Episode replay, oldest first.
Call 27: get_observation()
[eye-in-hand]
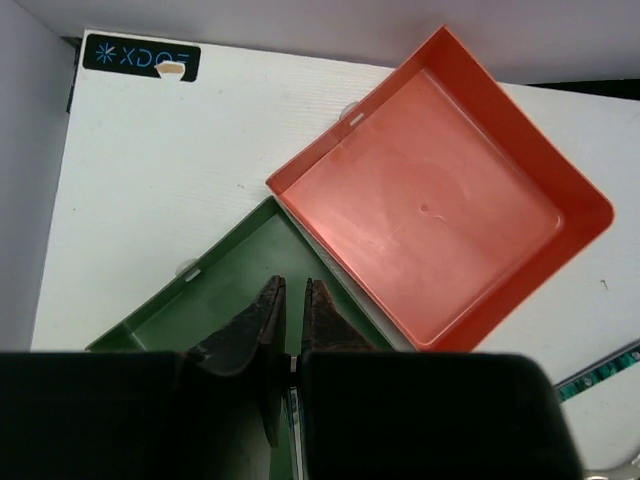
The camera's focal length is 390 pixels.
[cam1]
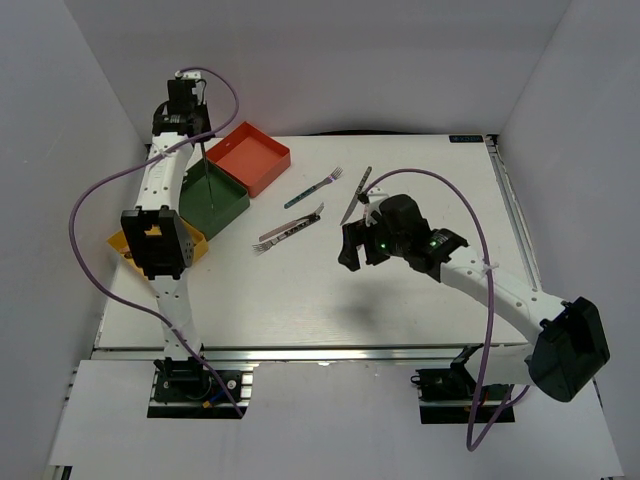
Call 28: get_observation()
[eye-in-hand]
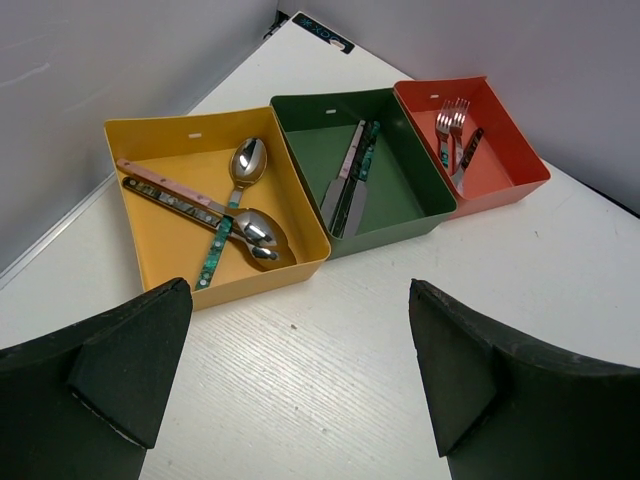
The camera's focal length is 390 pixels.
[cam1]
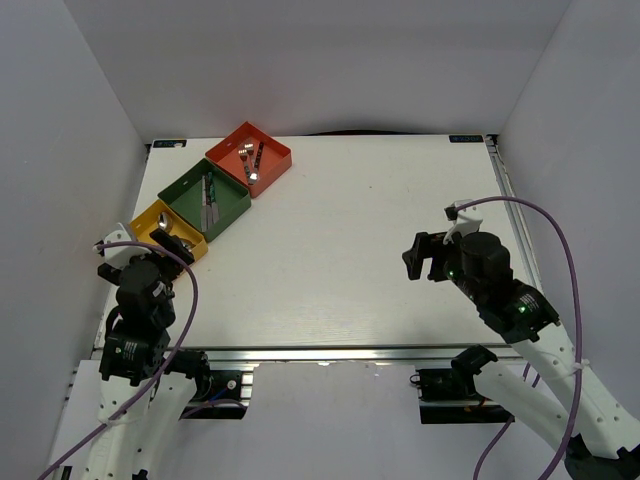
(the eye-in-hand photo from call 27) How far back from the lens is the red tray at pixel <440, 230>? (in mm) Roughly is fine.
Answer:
about 350 millimeters
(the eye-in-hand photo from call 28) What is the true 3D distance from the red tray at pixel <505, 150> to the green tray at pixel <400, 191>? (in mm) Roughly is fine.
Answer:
about 210 millimeters
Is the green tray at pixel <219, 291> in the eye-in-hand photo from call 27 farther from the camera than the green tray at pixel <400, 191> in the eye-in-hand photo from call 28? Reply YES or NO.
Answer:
NO
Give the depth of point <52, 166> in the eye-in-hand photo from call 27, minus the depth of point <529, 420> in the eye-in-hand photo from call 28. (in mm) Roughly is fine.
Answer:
331 millimeters
